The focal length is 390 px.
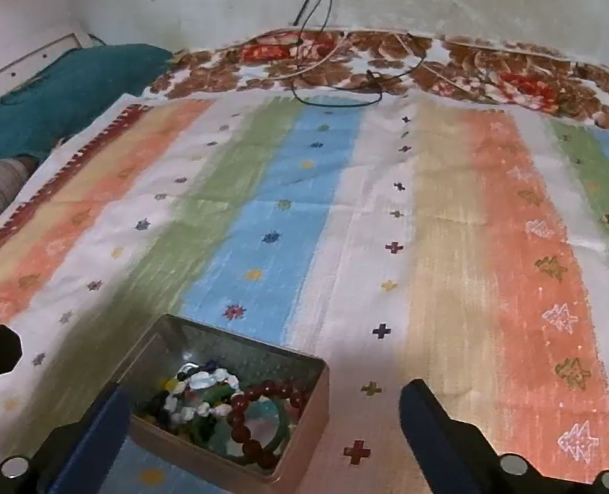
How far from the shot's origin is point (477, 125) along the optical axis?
2.095 feet

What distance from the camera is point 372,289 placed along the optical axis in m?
0.372

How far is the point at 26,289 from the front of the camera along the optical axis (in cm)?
41.5

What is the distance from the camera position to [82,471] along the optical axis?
70 millimetres

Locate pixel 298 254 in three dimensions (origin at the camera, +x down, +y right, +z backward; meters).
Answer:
(0.008, -0.007, -0.422)

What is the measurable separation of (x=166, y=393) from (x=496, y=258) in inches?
14.12

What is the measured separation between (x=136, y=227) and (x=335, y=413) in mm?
365

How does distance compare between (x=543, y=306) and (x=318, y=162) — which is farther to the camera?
(x=318, y=162)

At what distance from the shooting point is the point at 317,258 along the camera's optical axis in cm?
41.4

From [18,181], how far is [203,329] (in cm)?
65.2

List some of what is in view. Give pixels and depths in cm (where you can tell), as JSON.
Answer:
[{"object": "teal pillow", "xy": [65, 98], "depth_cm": 77.8}, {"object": "tin", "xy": [310, 425], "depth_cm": 23.0}, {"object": "red bracelet", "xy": [268, 390]}]

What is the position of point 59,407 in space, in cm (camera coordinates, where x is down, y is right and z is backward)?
(14.4, -22.4, -28.0)

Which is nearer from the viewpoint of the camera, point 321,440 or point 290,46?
point 321,440

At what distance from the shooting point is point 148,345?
275 mm

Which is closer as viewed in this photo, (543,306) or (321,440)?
(321,440)

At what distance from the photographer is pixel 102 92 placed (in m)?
0.852

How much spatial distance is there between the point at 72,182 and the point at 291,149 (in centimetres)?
41.7

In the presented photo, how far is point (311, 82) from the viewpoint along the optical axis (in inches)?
33.22
